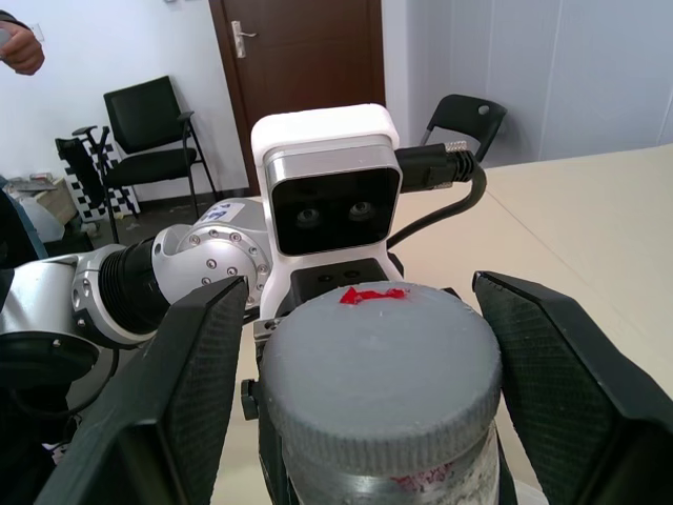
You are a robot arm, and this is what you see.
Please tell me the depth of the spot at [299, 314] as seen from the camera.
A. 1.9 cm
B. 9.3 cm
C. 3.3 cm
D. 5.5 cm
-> B
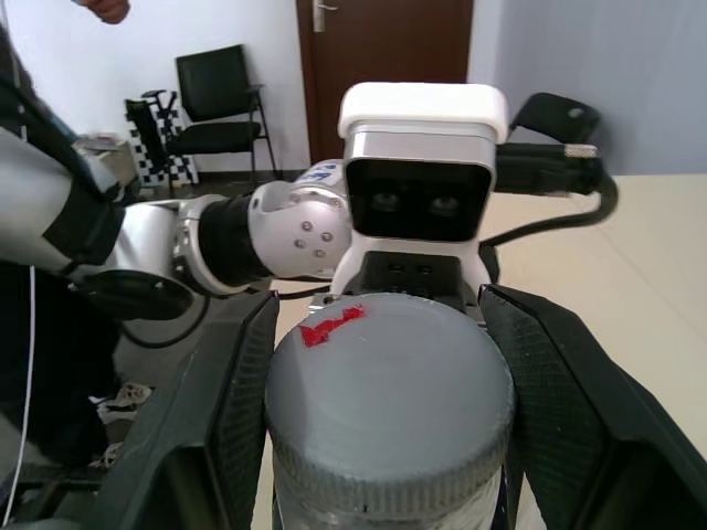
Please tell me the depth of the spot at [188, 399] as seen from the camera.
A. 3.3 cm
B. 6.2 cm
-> B
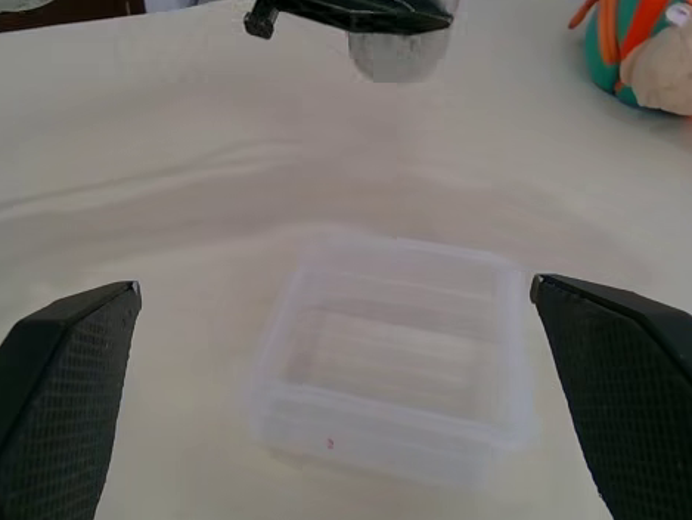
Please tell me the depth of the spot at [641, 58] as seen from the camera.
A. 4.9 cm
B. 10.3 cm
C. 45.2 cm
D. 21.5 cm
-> C
